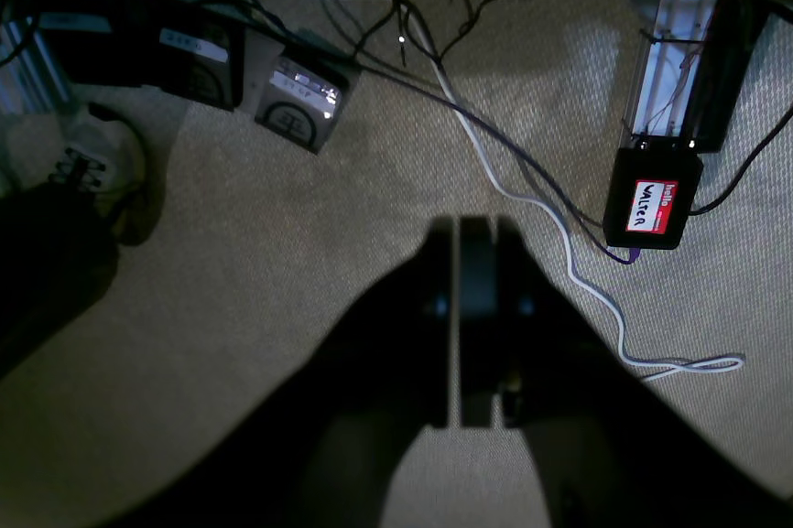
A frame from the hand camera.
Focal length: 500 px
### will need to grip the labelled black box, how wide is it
10.2 cm.

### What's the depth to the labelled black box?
63.0 cm.

